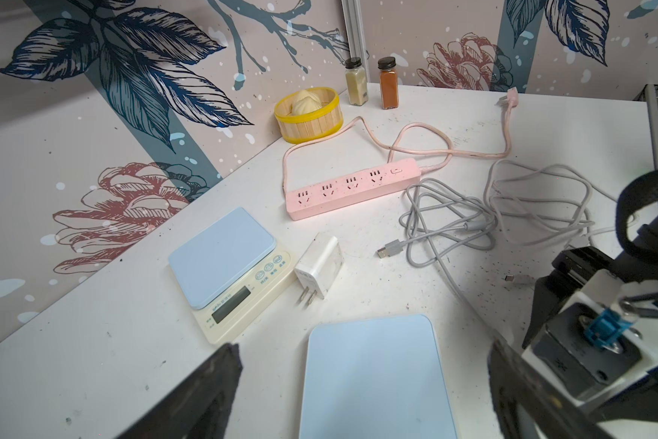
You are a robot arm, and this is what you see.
Where does the white charger adapter sit laterally compared with the fingertips (millimetres)?
46 left
Where does the scale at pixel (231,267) sit laterally compared with the fingertips (millimetres)?
172 left
Where does the pink power strip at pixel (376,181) sit laterally compared with the fingertips (millimetres)?
30 right
gripper pushed 340 mm where it points... still short of the scale? Yes or no?
no
